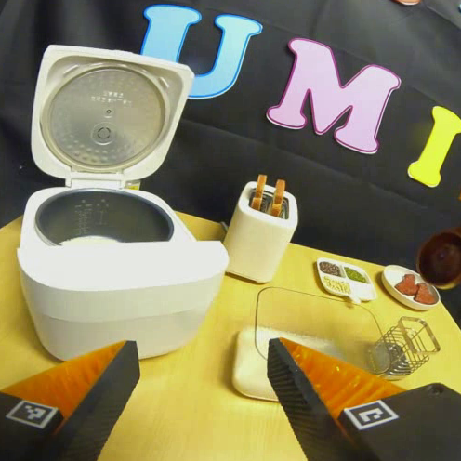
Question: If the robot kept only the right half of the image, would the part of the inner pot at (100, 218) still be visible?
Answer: no

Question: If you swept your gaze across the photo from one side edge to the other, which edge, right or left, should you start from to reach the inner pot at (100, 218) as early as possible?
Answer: left

